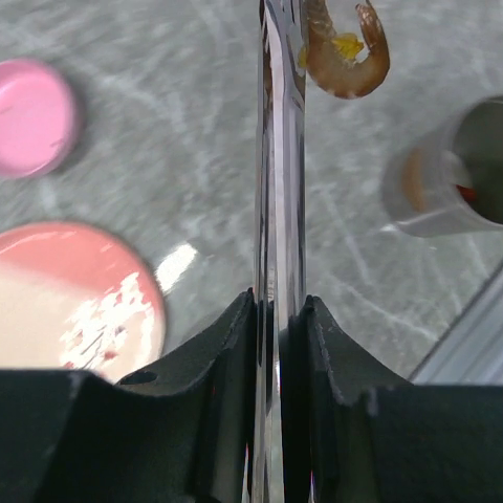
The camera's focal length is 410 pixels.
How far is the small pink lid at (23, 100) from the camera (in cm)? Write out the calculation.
Real size ~ 11.2 cm
Edges: (23, 58), (23, 177)
Size in the image = 177 - 58 = 119 px
Depth = focal length * real size / size in the image = 410 * 11.2 / 119 = 38.6 cm
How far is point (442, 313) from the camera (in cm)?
46.5
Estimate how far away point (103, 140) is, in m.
0.420
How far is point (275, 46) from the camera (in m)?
0.131
